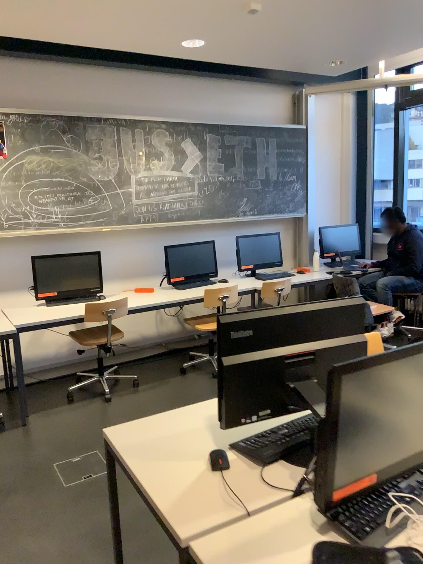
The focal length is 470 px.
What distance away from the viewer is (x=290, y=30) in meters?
3.56

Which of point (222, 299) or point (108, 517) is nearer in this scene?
point (108, 517)

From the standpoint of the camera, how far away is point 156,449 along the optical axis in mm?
1589

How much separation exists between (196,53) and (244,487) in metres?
3.71

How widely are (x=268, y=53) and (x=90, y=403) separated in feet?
10.9

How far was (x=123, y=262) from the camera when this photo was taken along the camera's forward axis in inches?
190

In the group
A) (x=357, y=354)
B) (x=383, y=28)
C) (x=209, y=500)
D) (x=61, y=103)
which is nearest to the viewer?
(x=209, y=500)

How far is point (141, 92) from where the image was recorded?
185 inches

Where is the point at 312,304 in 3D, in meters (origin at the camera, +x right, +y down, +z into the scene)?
(0.36, 0.10, 1.63)

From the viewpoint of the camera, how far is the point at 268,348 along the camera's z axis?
5.14ft

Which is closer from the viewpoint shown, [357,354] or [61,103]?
[357,354]

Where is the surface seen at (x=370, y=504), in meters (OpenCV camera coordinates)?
(0.42, 0.60, 1.22)

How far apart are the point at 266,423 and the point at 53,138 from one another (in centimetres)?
335

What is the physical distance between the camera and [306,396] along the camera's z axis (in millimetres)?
1613

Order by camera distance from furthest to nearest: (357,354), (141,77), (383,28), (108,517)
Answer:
(141,77) → (383,28) → (108,517) → (357,354)

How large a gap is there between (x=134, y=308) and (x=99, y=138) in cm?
159

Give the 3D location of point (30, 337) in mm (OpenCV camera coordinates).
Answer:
(-1715, 585, 4477)

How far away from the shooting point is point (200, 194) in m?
4.92

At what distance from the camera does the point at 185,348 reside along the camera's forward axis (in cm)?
493

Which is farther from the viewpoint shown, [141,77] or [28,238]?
[141,77]

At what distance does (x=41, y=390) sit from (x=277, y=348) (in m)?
3.09

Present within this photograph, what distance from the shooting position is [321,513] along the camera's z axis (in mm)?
1201

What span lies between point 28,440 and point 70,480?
2.13ft
